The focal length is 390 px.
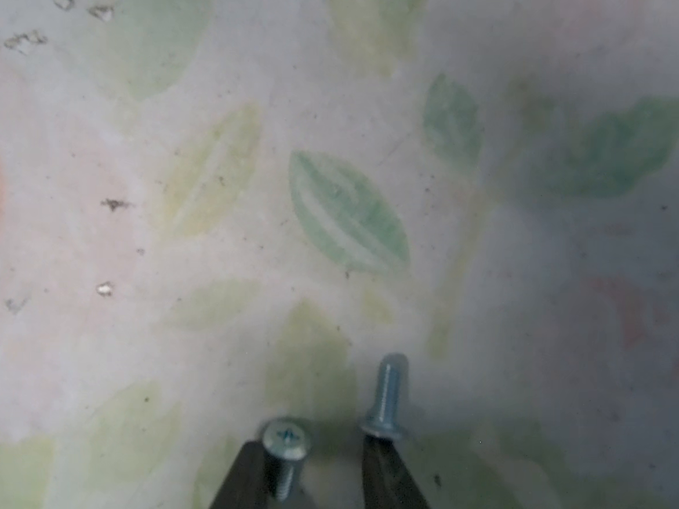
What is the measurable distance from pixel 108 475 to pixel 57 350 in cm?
3.2

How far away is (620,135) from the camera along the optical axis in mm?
101

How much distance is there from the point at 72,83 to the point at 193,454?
9.2 centimetres

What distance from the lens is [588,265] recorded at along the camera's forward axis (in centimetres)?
10.3

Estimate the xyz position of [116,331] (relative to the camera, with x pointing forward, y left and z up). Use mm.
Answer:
(95, 56, -18)

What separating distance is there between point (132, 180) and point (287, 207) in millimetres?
39

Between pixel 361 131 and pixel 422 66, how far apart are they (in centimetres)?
2.1

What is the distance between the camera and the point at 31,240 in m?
0.091

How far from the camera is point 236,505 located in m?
0.073

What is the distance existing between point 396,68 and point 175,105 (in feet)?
0.180

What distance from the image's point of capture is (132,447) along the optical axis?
98 mm

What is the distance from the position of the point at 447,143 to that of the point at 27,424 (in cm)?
12.5

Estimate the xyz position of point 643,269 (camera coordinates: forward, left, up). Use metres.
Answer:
(0.104, -0.074, -0.003)

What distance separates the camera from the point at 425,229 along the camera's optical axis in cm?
9.9

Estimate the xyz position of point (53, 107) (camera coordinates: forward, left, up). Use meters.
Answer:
(0.089, 0.071, 0.034)

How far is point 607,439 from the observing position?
0.107 metres

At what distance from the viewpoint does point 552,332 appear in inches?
4.09

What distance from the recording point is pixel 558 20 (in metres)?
0.097
